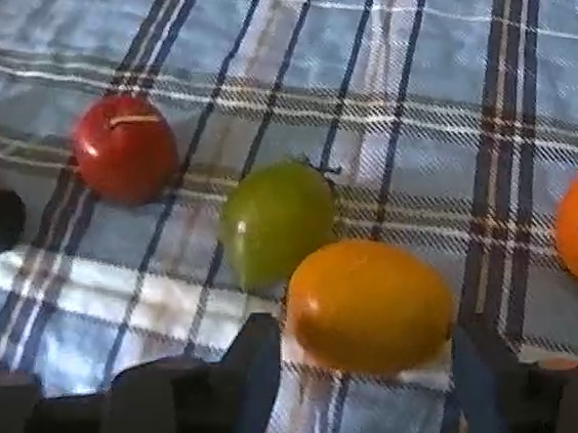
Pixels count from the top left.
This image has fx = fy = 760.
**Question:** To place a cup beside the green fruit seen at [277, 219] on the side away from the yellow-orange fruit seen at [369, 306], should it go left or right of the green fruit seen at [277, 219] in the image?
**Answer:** left

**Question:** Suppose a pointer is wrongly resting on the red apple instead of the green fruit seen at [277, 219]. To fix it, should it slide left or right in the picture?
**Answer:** right

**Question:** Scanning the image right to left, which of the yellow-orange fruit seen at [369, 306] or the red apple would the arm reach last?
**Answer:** the red apple

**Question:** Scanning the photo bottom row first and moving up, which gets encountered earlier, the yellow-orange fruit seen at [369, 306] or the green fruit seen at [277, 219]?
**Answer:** the yellow-orange fruit

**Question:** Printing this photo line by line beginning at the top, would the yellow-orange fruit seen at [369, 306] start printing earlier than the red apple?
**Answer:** no

